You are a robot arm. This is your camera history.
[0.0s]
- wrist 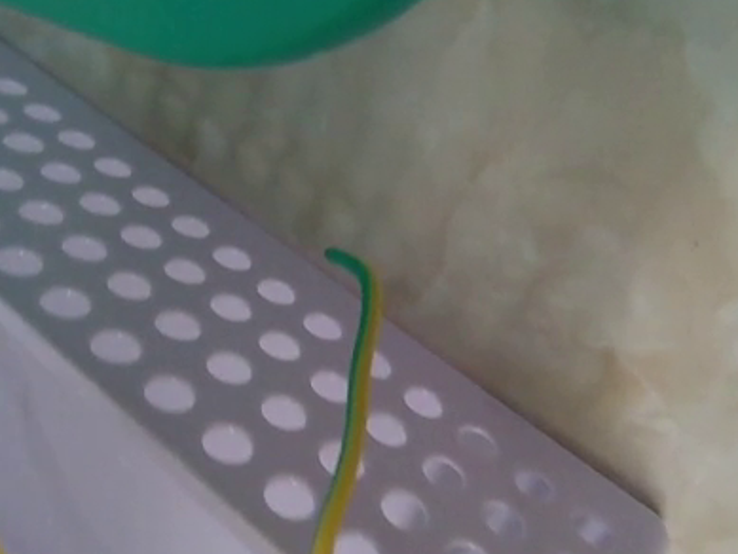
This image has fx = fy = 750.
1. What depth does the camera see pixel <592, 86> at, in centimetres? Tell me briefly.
Depth: 15 centimeters.
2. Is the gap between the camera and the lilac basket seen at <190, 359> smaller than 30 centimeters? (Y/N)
Y
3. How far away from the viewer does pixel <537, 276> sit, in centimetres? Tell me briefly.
Looks like 16 centimeters.
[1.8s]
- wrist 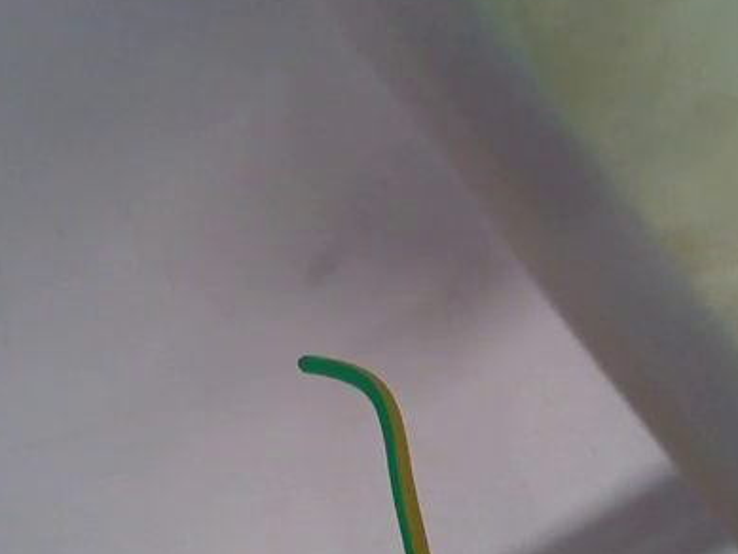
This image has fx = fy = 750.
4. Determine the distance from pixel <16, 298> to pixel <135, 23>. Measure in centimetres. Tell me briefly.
Around 6 centimeters.
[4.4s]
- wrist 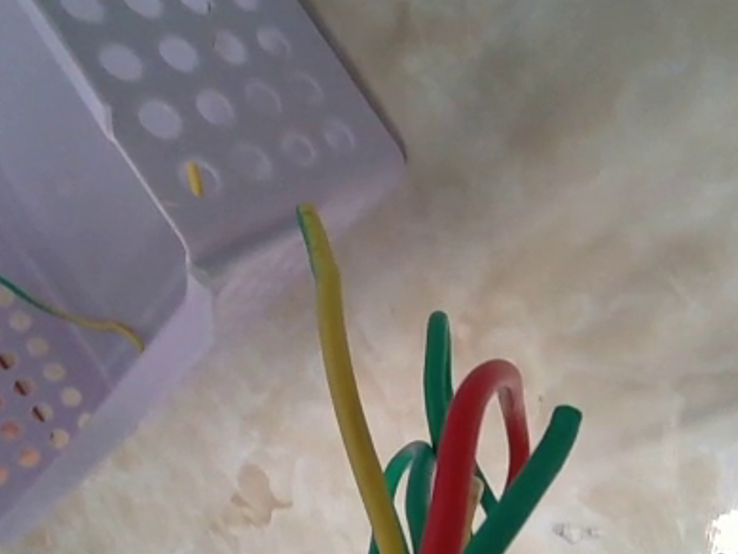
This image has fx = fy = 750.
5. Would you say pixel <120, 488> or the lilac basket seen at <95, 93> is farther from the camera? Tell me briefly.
The farther one is pixel <120, 488>.
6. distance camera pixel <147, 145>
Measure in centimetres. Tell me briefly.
Approximately 15 centimeters.
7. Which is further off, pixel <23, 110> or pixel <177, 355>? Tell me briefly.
Probably pixel <23, 110>.
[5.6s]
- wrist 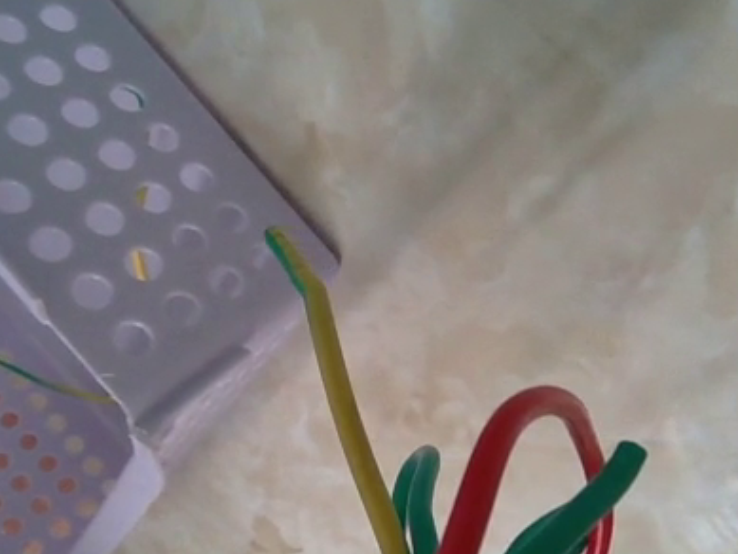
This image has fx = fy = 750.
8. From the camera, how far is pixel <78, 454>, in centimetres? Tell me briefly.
Close to 39 centimeters.
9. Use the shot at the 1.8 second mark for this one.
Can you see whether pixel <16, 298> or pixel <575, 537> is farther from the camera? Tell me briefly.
Pixel <16, 298> is the more distant one.
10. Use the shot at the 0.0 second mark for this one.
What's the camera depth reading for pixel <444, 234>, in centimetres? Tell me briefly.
About 17 centimeters.
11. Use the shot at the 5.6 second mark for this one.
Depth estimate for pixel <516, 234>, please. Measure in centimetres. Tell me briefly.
Roughly 18 centimeters.
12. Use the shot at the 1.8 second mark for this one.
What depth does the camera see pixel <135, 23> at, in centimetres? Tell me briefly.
About 13 centimeters from the camera.
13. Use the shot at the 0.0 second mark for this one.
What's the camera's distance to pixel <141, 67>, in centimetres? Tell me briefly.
Approximately 22 centimeters.
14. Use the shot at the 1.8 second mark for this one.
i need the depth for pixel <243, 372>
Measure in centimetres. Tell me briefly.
Roughly 14 centimeters from the viewpoint.
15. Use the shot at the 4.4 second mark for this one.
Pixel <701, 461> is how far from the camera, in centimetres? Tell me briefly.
Its depth is about 18 centimeters.
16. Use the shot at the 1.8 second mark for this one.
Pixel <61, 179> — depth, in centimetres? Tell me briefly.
I'd estimate 14 centimeters.
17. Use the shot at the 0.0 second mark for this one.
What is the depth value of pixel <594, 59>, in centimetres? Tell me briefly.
It's 14 centimeters away.
